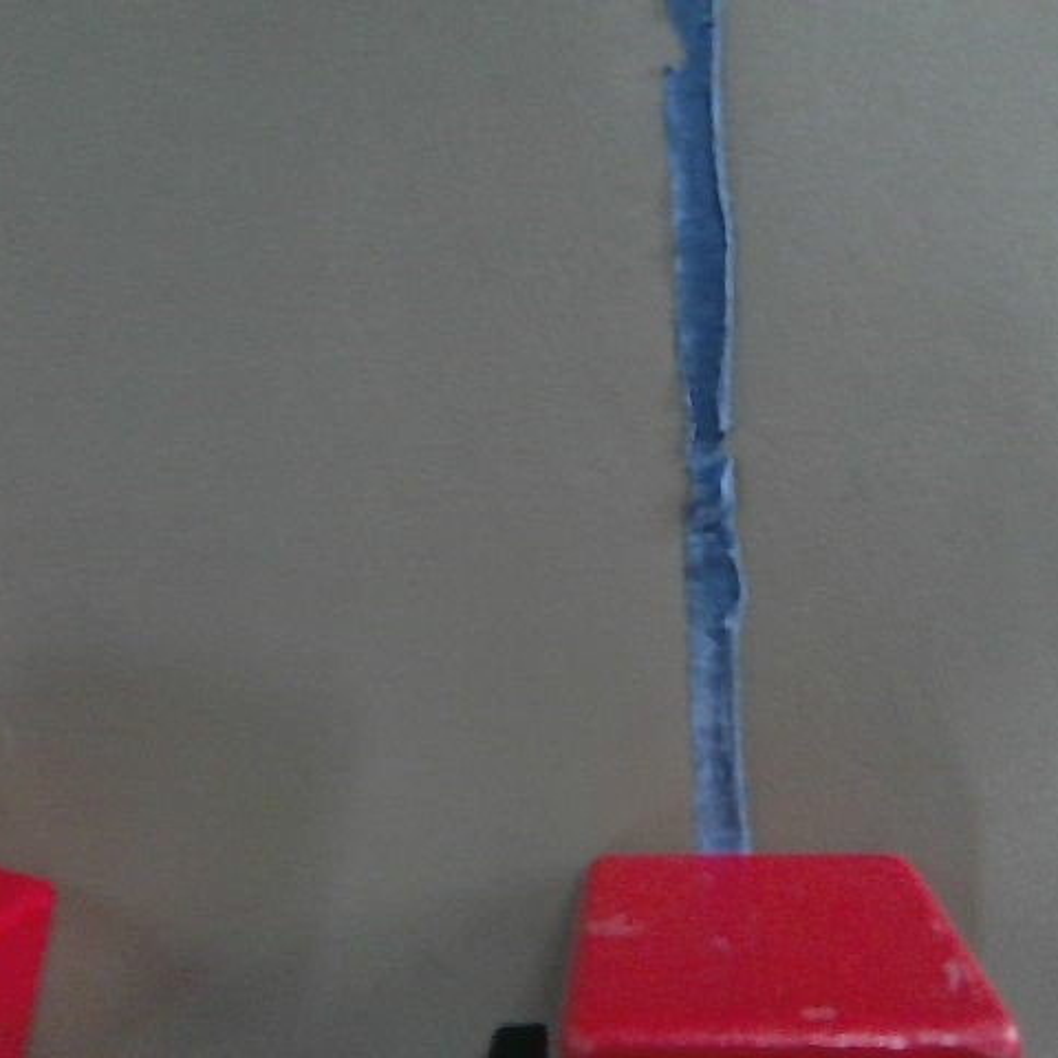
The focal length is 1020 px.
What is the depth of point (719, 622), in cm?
15.6
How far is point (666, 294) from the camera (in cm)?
15.3
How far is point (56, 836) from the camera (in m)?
0.159
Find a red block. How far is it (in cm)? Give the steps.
Position in the image: (710, 957)
Edge pixels: (574, 956), (973, 956)
Span in pixels = 973 - 574 = 399 px
True span ≈ 4.8 cm
Depth = focal length · true span / span in pixels = 1020 · 4.8 / 399 = 12.3 cm
